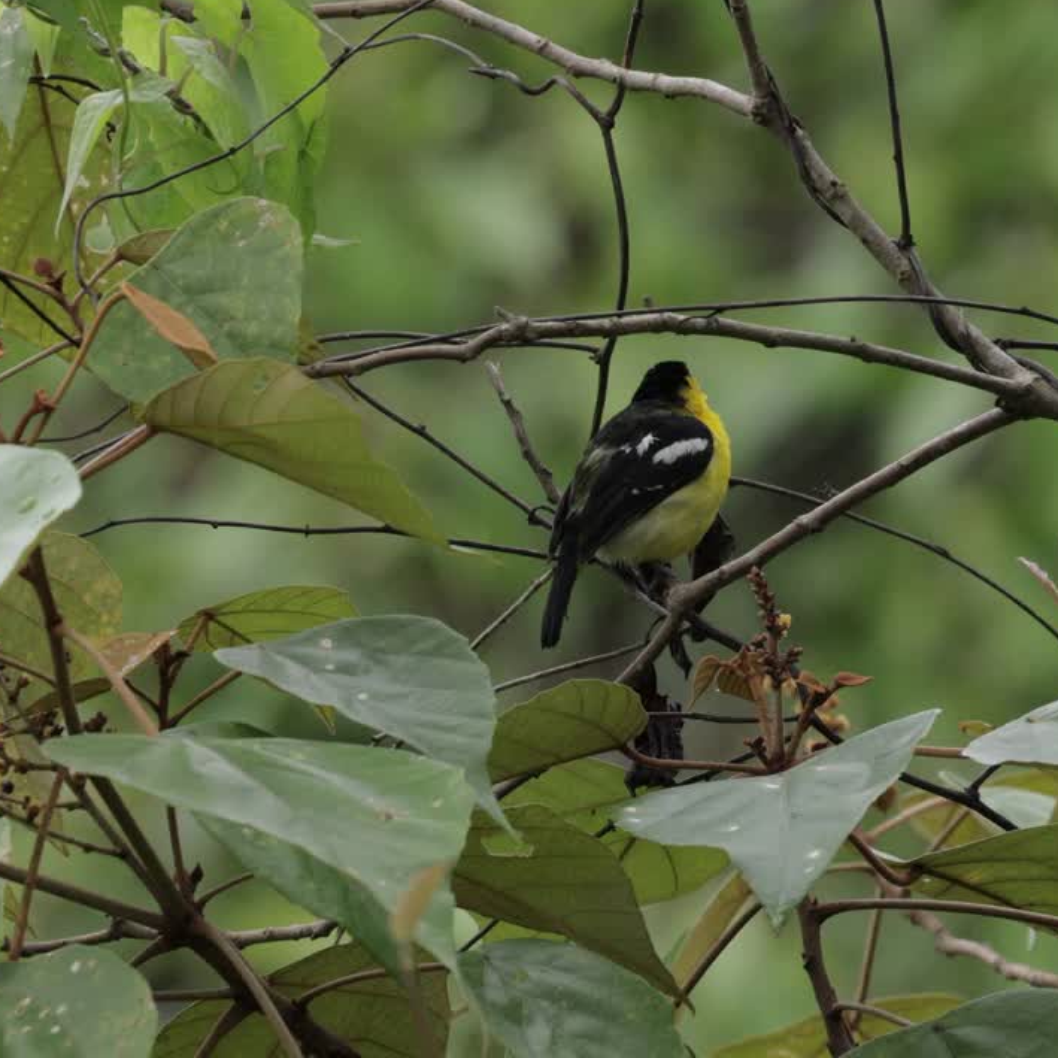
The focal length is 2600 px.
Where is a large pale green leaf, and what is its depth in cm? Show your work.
Pixel: (300, 797)
Edges: (48, 743), (464, 834)
Size in the image = sqrt((464 - 48)**2 + (834 - 743)**2) = 426 px
Physical size ~ 15.6 cm
Depth = focal length * physical size / size in the image = 2600 * 15.6 / 426 = 95.2 cm
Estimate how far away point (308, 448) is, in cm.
103.1
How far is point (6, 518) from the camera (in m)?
0.95
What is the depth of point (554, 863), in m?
1.06
